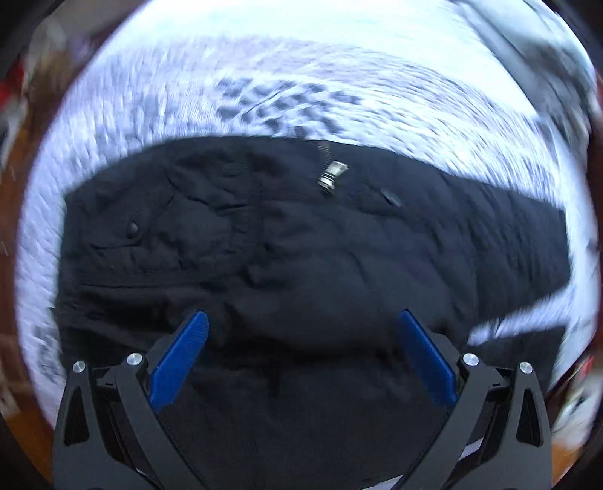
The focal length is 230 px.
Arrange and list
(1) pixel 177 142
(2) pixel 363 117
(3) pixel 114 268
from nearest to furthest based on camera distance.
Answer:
(3) pixel 114 268 → (1) pixel 177 142 → (2) pixel 363 117

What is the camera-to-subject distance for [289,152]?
0.21 m

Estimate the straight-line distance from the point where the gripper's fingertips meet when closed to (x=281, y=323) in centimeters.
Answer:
5.2

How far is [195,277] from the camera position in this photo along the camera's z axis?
171mm

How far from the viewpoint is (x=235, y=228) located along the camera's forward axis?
18.9cm

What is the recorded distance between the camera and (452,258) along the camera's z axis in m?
0.21

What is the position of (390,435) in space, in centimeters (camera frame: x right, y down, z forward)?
(9.3, 19.8, 17.2)

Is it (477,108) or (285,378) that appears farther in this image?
(477,108)

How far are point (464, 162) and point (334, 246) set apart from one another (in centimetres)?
26.4

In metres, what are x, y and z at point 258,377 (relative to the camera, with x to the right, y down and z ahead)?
(-0.037, 0.110, 0.174)

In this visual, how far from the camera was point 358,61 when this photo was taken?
0.909 feet

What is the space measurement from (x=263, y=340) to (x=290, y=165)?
6.19 inches

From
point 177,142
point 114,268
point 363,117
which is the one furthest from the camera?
point 363,117

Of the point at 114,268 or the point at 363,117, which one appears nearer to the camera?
the point at 114,268

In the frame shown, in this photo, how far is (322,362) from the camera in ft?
0.60

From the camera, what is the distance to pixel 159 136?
212 millimetres

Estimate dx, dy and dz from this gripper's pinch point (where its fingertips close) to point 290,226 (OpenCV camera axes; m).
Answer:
(-0.010, -0.053, 0.064)

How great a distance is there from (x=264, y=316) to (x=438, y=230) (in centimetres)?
19.7

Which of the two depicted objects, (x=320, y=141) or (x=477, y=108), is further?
(x=477, y=108)

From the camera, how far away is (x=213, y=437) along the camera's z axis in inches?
5.94

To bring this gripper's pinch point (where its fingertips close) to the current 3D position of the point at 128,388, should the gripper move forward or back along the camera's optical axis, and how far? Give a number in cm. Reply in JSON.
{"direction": "back", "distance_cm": 8.2}

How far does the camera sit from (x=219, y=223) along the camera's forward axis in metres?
0.19

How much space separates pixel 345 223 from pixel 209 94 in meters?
0.23

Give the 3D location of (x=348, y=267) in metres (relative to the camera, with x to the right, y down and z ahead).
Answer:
(0.039, 0.015, 0.191)

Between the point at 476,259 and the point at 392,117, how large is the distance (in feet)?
0.70

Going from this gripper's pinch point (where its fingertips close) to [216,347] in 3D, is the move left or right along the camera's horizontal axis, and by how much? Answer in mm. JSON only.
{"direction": "left", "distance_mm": 71}

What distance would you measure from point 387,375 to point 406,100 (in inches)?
14.46
